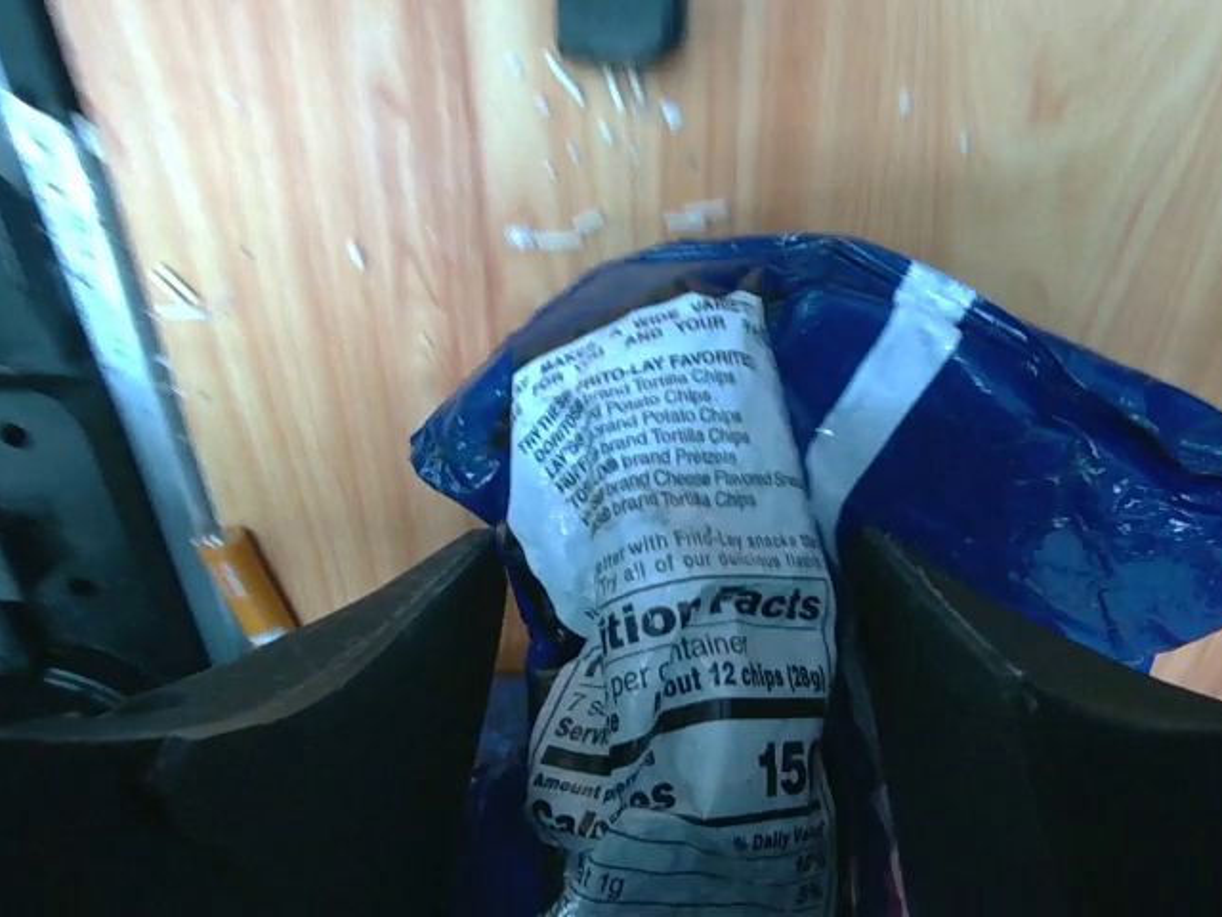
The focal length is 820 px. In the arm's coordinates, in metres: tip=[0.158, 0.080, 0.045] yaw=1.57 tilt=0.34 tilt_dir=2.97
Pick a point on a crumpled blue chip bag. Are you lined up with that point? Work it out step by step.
Crumpled blue chip bag: pixel (676, 574)
Spot straight below the gripper: (644, 553)
Offset right in the image ≈ 0.005 m
Offset up in the image ≈ 0.022 m, ignoring height (the point only appears below the landing spot because of the viewpoint)
Image right, in the arm's axes = (cos(yaw), sin(yaw)) = (cos(1.57), sin(1.57)) = (0.001, 1.000)
Image up, in the arm's axes = (-sin(yaw), cos(yaw)) = (-1.000, 0.001)
Move = offset right × image right + offset up × image up = 0.005 × (0.001, 1.000) + 0.022 × (-1.000, 0.001) = (-0.022, 0.005) m
Goal = tip + move = (0.158, 0.080) + (-0.022, 0.005) = (0.136, 0.085) m
Distance to move = √((-0.022)² + 0.005²) = 0.023 m
Lined up (within 0.02 m)? 0.023 ≥ 0.02, so no
